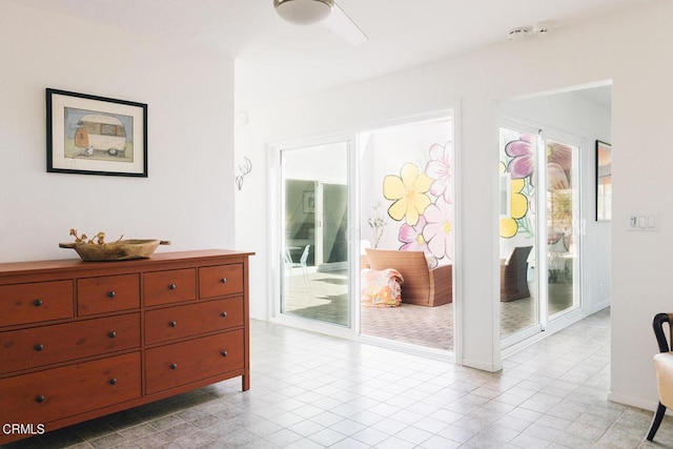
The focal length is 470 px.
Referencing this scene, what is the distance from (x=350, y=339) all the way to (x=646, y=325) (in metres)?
2.46

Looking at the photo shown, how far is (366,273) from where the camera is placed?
20.4 feet

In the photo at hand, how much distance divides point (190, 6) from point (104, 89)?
800 millimetres

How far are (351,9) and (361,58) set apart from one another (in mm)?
875

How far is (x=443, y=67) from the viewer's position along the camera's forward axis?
371 centimetres

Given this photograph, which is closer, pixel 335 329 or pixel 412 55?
pixel 412 55

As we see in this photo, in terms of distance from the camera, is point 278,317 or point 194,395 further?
point 278,317

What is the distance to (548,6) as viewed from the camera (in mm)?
2764

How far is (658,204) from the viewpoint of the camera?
2.73 m

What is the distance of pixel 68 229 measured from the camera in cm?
286

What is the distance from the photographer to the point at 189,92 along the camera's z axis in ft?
11.3

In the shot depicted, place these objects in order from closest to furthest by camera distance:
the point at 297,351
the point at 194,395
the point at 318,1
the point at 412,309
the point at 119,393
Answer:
the point at 318,1, the point at 119,393, the point at 194,395, the point at 297,351, the point at 412,309

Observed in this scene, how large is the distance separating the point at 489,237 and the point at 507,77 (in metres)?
1.16

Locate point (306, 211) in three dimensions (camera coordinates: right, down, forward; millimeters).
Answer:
(-315, -133, 4914)

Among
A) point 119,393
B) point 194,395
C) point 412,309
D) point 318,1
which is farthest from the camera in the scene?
point 412,309

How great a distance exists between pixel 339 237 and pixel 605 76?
2.61 m

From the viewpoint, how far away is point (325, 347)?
421 cm

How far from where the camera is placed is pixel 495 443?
2385 mm

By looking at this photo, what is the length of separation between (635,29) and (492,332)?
2180 mm

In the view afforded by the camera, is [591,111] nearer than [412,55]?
No

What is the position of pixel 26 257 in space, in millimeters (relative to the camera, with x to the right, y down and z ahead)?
(-1794, 189, 2705)

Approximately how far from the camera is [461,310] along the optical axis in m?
3.64

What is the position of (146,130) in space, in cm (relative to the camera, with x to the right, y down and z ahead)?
(-129, -64, 318)
